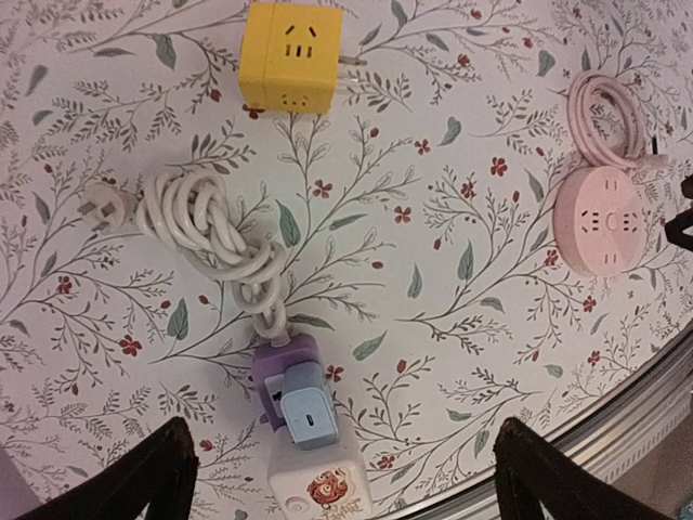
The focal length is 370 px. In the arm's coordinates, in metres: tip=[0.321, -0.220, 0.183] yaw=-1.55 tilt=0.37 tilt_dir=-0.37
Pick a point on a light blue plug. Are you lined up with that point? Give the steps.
Light blue plug: pixel (306, 405)
Where the gripper would land: (308, 304)
Gap right in the picture ~ -0.006 m
Gap up in the picture ~ -0.045 m
Picture right, in the arm's axes = (cos(yaw), sin(yaw)) = (cos(-1.55), sin(-1.55)) = (0.021, -1.000)
Picture up, in the arm's axes = (-sin(yaw), cos(yaw)) = (1.000, 0.021)
Move = gap right * picture right + gap up * picture up = -0.006 * (0.021, -1.000) + (-0.045) * (1.000, 0.021) = (-0.045, 0.005) m
Target = tip + move = (0.321, -0.220) + (-0.045, 0.005) = (0.276, -0.215) m
Distance to move = sqrt((-0.045)**2 + 0.005**2) = 0.045 m
Lined up (within 0.02 m)? 0.045 >= 0.02, so no
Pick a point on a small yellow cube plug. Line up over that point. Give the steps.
Small yellow cube plug: pixel (289, 54)
Where the gripper would land: (308, 304)
Gap right in the picture ~ -0.015 m
Gap up in the picture ~ 0.160 m
Picture right, in the arm's axes = (cos(yaw), sin(yaw)) = (cos(-1.55), sin(-1.55)) = (0.021, -1.000)
Picture up, in the arm's axes = (-sin(yaw), cos(yaw)) = (1.000, 0.021)
Move = gap right * picture right + gap up * picture up = -0.015 * (0.021, -1.000) + 0.160 * (1.000, 0.021) = (0.160, 0.018) m
Target = tip + move = (0.321, -0.220) + (0.160, 0.018) = (0.481, -0.202) m
Distance to move = sqrt(0.160**2 + 0.018**2) = 0.161 m
Lined up to begin with (within 0.02 m)? 0.161 >= 0.02, so no
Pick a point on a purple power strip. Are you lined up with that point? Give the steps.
Purple power strip: pixel (273, 360)
Where the gripper would land: (308, 304)
Gap right in the picture ~ -0.027 m
Gap up in the picture ~ -0.031 m
Picture right, in the arm's axes = (cos(yaw), sin(yaw)) = (cos(-1.55), sin(-1.55)) = (0.021, -1.000)
Picture up, in the arm's axes = (-sin(yaw), cos(yaw)) = (1.000, 0.021)
Move = gap right * picture right + gap up * picture up = -0.027 * (0.021, -1.000) + (-0.031) * (1.000, 0.021) = (-0.032, 0.026) m
Target = tip + move = (0.321, -0.220) + (-0.032, 0.026) = (0.289, -0.194) m
Distance to move = sqrt((-0.032)**2 + 0.026**2) = 0.041 m
Lined up (within 0.02 m)? 0.041 >= 0.02, so no
